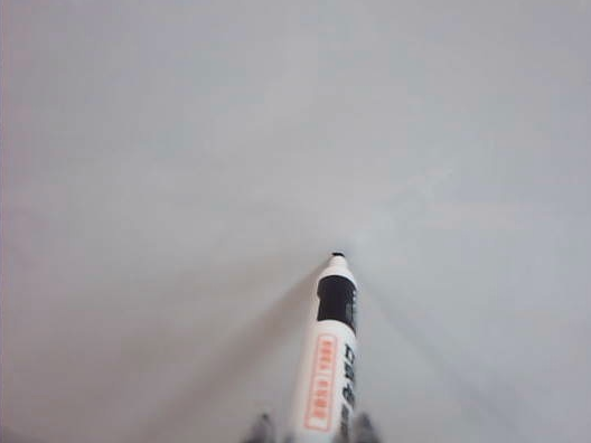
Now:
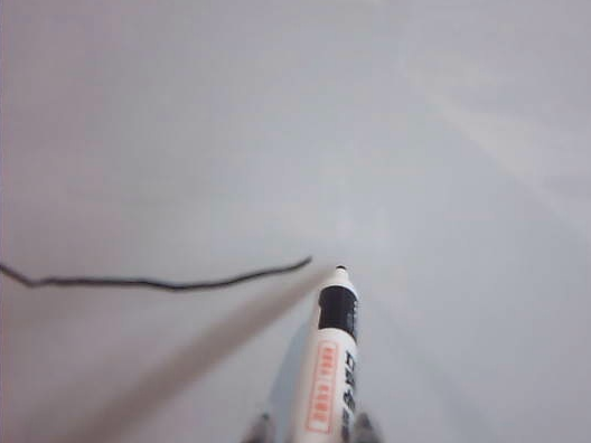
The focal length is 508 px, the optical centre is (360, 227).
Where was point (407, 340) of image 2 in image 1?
out of view
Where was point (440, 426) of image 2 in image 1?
out of view
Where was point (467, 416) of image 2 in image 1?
out of view
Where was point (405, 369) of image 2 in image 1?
out of view
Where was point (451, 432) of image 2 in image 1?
out of view
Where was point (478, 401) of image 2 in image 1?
out of view
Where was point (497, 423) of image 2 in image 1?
out of view
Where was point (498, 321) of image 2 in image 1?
out of view
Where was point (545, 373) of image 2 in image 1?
out of view
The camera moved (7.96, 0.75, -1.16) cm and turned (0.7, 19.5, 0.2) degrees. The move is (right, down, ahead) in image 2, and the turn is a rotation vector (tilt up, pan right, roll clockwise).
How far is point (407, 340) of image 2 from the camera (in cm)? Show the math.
In image 1: out of view, so can't triangulate
Depth by eye ≈ 21.0 cm
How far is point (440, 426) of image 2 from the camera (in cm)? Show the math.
In image 1: out of view, so can't triangulate
Depth by eye ≈ 22.5 cm
